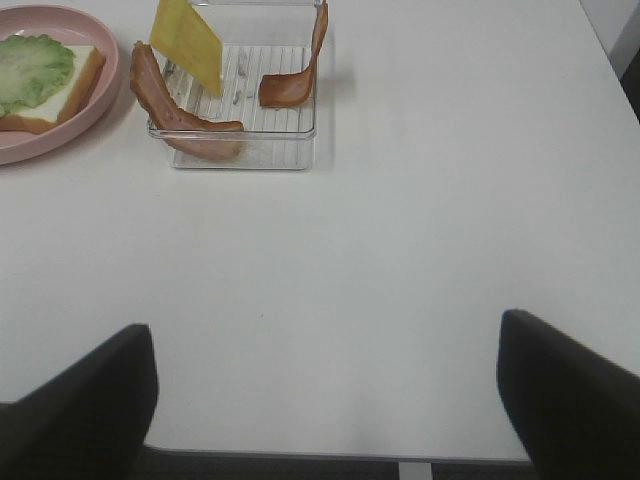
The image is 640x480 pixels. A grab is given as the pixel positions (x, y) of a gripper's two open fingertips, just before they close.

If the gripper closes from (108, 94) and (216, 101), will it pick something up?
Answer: Yes

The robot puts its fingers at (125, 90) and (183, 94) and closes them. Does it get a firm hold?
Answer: Yes

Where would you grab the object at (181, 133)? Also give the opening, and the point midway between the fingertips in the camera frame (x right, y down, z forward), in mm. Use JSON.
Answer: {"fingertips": [[114, 110], [215, 101]], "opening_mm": 77, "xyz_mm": [-120, -89, 392]}

